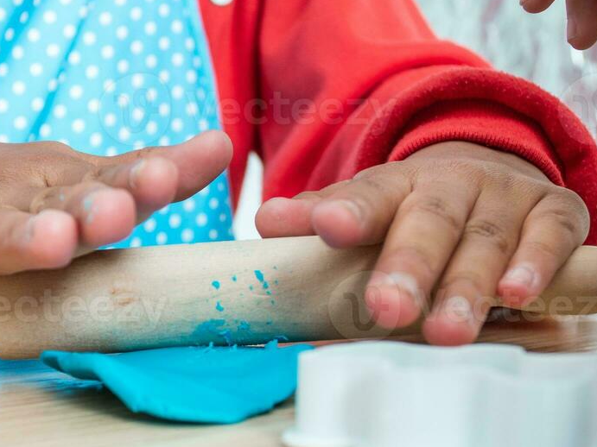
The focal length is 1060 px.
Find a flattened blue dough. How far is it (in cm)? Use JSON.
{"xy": [191, 380], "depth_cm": 25.7}
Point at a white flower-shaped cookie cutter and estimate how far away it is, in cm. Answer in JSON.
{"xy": [469, 411], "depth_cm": 20.8}
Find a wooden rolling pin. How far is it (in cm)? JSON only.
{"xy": [167, 300], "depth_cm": 29.6}
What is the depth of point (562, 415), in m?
0.198
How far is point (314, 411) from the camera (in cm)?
22.2
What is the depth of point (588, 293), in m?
0.305
